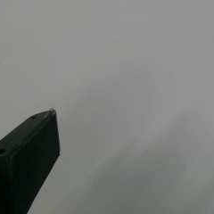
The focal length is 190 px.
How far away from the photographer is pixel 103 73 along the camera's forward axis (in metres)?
0.185

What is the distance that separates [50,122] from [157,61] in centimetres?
12.3

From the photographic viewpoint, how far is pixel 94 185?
134mm

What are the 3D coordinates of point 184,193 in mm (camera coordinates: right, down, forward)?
(48, 54, 117)

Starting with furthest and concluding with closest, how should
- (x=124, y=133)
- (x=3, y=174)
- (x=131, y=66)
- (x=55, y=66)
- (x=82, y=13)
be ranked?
(x=82, y=13)
(x=55, y=66)
(x=131, y=66)
(x=124, y=133)
(x=3, y=174)

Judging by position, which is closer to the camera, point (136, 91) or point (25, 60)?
point (136, 91)

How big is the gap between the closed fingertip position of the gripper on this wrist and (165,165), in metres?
0.041

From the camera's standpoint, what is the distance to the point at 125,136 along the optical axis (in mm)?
147

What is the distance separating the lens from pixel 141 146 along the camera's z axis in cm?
13.9

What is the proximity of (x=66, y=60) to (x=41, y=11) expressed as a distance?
4.42 inches

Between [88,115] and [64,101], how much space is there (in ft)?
0.097

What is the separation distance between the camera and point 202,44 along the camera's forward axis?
17.5cm

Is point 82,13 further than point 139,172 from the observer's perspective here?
Yes

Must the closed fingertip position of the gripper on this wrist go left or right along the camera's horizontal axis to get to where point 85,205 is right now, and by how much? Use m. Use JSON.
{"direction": "left", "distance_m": 0.033}

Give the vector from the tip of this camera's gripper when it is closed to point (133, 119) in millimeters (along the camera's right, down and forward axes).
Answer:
(2, 3, 40)

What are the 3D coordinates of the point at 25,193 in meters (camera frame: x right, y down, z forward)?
(-0.029, 0.031, 0.072)

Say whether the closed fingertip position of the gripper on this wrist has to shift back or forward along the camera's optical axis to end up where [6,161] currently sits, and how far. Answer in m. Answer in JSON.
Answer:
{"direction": "back", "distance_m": 0.049}

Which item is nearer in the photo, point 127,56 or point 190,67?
point 190,67

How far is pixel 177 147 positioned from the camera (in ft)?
0.435

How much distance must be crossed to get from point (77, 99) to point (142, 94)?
58 millimetres

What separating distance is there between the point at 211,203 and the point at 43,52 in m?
0.210

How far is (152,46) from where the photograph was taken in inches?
7.39

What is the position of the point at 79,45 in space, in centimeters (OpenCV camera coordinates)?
(-2.9, -6.8, 21.5)

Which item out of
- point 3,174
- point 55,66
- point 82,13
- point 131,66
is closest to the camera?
point 3,174

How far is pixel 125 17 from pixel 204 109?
14.3 centimetres

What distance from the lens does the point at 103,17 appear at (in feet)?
0.759

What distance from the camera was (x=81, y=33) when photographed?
22.4cm
